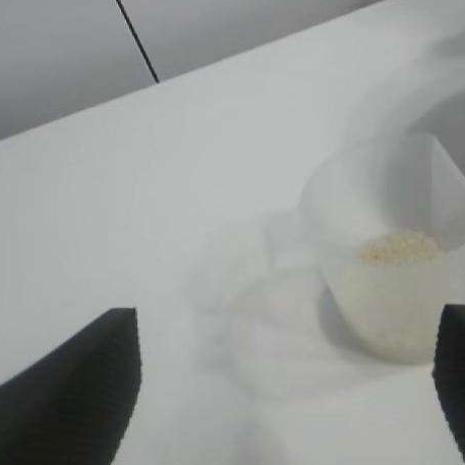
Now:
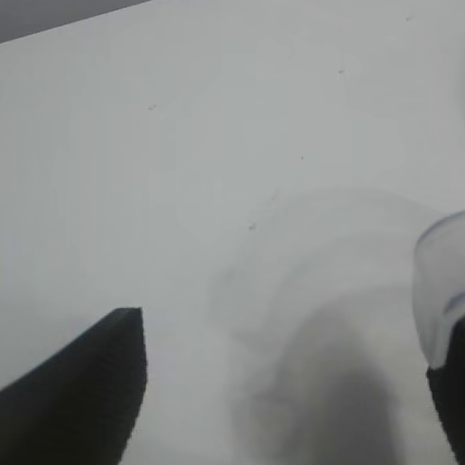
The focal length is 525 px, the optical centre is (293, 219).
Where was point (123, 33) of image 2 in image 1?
[114, 119]
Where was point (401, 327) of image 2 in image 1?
[304, 297]
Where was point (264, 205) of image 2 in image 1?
[219, 232]
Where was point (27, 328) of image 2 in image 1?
[65, 329]
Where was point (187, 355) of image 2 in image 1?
[172, 331]
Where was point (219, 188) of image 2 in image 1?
[189, 225]
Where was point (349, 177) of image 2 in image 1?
[275, 208]
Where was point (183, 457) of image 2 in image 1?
[172, 388]
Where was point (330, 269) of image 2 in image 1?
[262, 268]
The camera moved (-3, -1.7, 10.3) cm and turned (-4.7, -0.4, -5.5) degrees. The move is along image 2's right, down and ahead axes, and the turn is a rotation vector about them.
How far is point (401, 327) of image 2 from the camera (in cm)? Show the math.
In image 1: (304, 297)
Lens distortion: small
With the camera's turn undone = (304, 297) rotated by (4.7, 0.4, 5.5) degrees = (302, 254)
Shift in x = 302 - 401 = -99 px
Pixels from centre = 302 - 293 = 9 px
Depth = (focal length · move right - pixels from centre · move ahead) / shift = (525 · (-3) - 9 · 10.3) / (-99) = (-1575 - 92.7) / (-99) = -1667.7 / (-99) = 16.8 cm
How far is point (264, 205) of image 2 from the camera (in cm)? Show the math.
In image 1: (219, 232)
Lens distortion: small
With the camera's turn undone = (219, 232) rotated by (4.7, 0.4, 5.5) degrees = (224, 182)
Shift in x = 224 - 264 = -40 px
Pixels from centre = 224 - 293 = -69 px
Depth = (focal length · move right - pixels from centre · move ahead) / shift = (525 · (-3) - (-69) · 10.3) / (-40) = (-1575 - (-710.7)) / (-40) = -864.3 / (-40) = 21.6 cm
